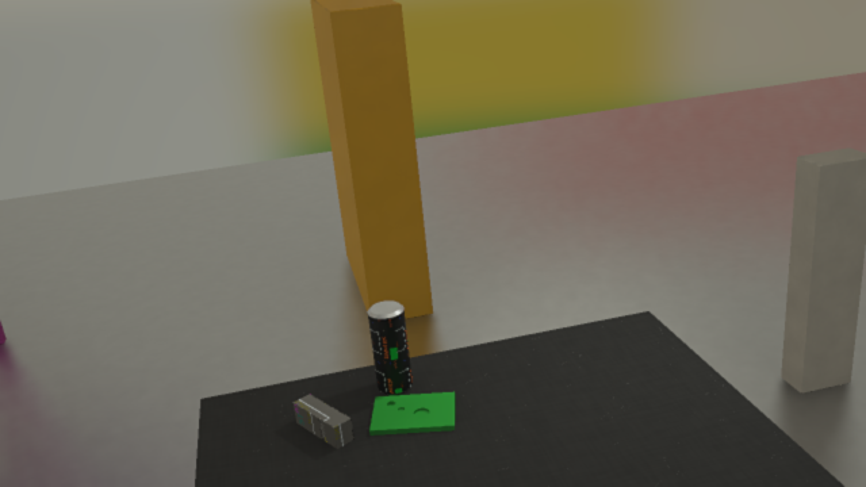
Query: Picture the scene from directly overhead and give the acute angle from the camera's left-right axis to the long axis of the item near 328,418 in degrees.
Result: 47°
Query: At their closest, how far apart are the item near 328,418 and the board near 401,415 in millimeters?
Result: 22 mm
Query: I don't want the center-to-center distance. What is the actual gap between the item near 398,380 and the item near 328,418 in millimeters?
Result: 98 mm
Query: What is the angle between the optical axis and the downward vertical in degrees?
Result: 68°
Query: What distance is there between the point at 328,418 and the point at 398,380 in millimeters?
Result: 136 mm
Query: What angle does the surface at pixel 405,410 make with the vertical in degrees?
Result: 89°
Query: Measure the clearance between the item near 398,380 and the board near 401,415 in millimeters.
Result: 10 mm
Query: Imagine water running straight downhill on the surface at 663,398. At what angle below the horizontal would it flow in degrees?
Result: 0°
